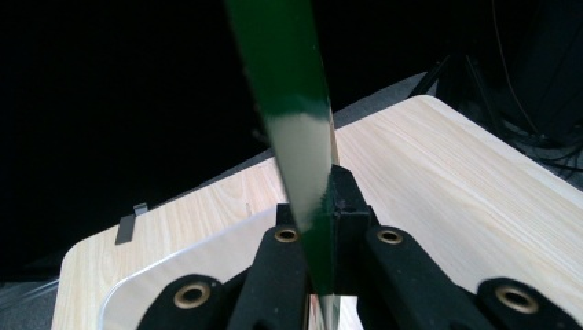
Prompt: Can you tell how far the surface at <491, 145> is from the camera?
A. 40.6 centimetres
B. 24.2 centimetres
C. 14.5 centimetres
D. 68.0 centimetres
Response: A.

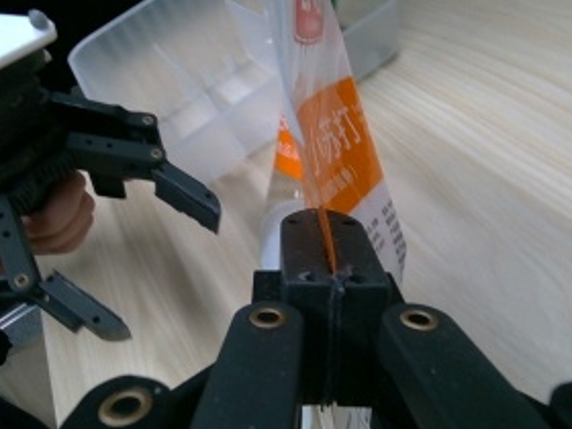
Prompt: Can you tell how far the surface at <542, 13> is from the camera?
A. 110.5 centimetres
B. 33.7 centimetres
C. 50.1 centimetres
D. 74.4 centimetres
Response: B.

